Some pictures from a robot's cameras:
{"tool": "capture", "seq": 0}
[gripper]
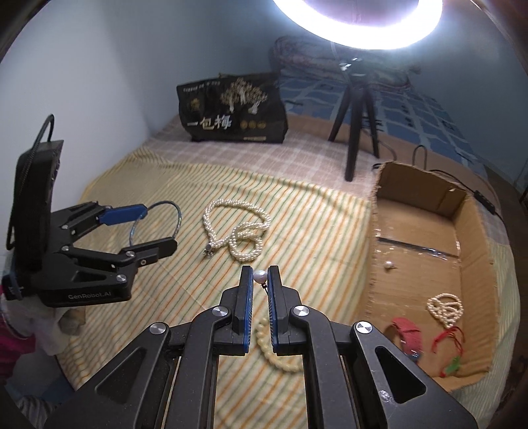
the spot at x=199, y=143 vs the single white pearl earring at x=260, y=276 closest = single white pearl earring at x=260, y=276
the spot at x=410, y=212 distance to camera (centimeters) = 23.7
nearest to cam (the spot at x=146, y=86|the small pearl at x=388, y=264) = small pearl at x=388, y=264
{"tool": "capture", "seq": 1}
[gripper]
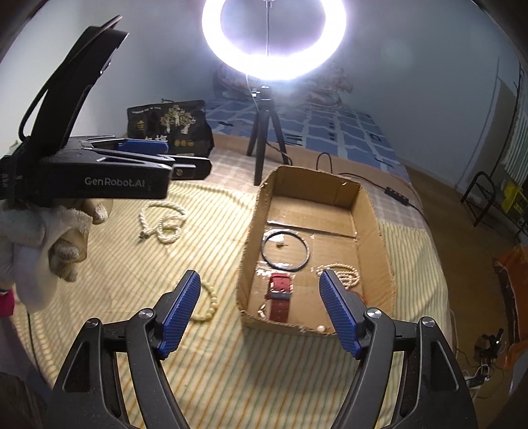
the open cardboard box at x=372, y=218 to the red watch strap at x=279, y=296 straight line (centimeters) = 19.6
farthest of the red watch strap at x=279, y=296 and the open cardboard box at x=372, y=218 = open cardboard box
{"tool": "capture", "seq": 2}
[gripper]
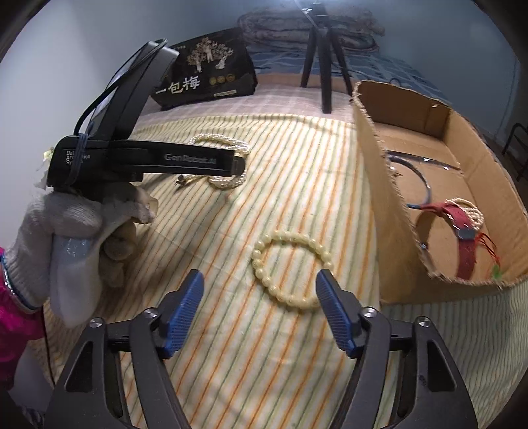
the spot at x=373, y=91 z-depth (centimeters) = 20.1
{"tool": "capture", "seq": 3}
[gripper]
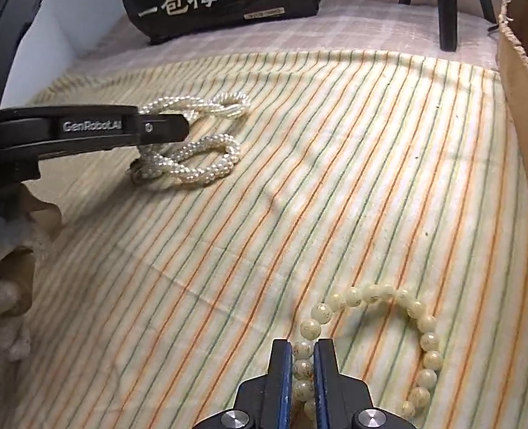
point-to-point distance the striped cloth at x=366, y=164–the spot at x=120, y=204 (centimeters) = 15.7
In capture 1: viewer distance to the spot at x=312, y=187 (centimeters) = 36.0
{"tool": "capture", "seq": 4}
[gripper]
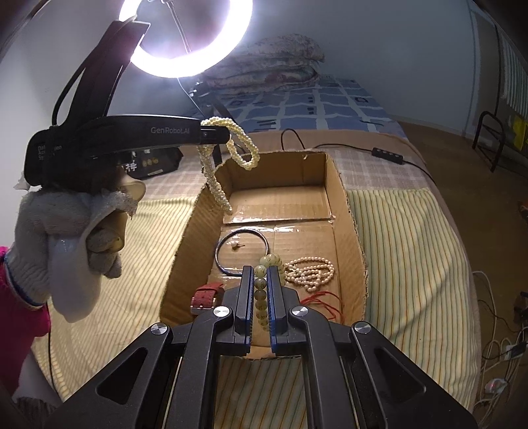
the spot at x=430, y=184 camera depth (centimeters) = 28.0
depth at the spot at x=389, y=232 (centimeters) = 23.0
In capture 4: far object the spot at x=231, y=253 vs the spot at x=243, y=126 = spot at x=243, y=126
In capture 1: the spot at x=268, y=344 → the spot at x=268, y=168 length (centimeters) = 37.1
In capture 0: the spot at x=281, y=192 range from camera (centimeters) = 29.6
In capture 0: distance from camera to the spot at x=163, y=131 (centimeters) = 52.5
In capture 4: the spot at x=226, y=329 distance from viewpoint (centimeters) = 7.0
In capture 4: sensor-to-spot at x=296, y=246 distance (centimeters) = 24.7
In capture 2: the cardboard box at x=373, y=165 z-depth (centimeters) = 14.5
